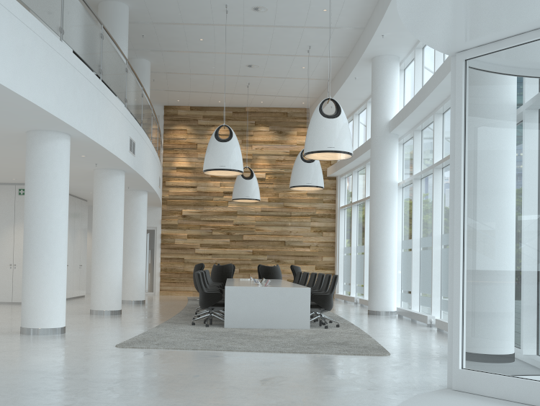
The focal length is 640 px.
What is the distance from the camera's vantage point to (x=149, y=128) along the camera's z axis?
16265 millimetres

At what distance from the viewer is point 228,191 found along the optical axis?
2256 cm

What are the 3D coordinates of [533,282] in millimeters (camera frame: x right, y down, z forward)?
(2196, 663, 5358)

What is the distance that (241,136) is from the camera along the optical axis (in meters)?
22.8

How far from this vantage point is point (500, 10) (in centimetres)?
514

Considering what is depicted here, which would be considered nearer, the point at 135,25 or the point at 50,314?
the point at 50,314

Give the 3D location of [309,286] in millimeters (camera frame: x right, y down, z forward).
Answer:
(931, 1951, 14835)

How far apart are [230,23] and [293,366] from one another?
33.3 ft

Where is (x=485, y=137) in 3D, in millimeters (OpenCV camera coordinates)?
(1928, -581, 5843)

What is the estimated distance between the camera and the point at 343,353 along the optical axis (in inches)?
317

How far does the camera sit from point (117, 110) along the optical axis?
1198cm

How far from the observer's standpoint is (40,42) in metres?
8.31

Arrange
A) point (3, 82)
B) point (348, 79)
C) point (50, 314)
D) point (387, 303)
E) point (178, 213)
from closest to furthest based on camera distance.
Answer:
1. point (3, 82)
2. point (50, 314)
3. point (387, 303)
4. point (348, 79)
5. point (178, 213)

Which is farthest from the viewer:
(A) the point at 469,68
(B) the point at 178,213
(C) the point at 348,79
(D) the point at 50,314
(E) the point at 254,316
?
(B) the point at 178,213

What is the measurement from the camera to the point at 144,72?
1769cm

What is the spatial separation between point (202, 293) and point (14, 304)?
7.10 m

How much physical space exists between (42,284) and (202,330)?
105 inches

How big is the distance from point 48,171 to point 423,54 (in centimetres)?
897

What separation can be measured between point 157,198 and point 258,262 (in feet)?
15.5

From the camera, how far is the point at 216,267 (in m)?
18.2

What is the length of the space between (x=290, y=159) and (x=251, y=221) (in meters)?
2.58

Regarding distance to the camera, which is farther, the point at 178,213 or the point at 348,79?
the point at 178,213

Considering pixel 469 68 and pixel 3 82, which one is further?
pixel 3 82
